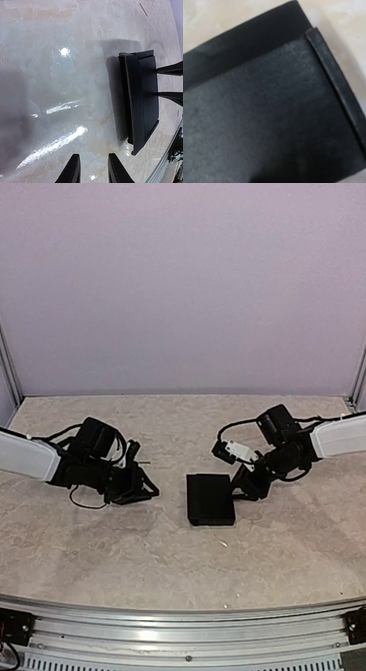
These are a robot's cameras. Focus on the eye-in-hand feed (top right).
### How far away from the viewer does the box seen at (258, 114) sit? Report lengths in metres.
0.104 m

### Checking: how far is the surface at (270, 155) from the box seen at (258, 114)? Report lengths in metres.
0.023 m

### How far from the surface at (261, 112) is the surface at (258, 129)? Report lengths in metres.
0.009 m

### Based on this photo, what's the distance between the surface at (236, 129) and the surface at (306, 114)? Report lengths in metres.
0.039 m

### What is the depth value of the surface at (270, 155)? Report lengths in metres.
0.100 m

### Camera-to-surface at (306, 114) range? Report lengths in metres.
0.100 m

